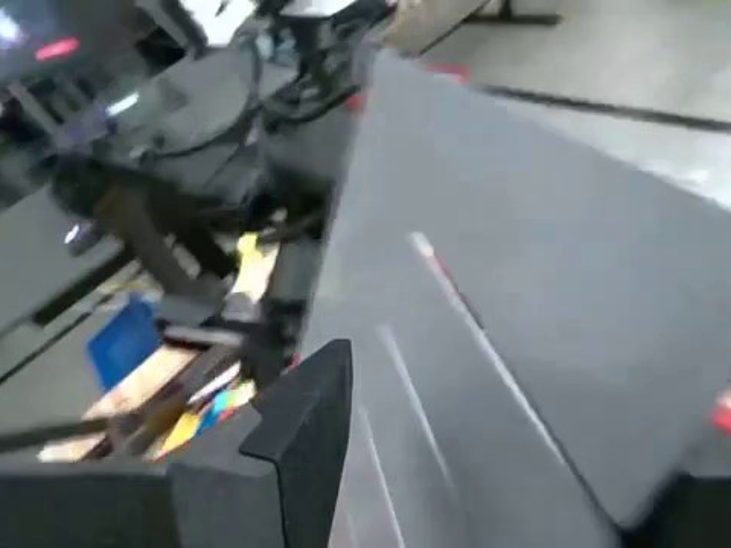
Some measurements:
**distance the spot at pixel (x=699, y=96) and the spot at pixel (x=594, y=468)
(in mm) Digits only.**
2427

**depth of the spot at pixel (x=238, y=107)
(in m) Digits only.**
1.019

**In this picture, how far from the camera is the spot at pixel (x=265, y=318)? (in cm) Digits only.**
32.1

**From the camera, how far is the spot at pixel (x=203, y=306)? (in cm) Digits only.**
32.4

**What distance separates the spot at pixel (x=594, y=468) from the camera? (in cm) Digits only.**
6.6

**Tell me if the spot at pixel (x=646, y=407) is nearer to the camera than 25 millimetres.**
no

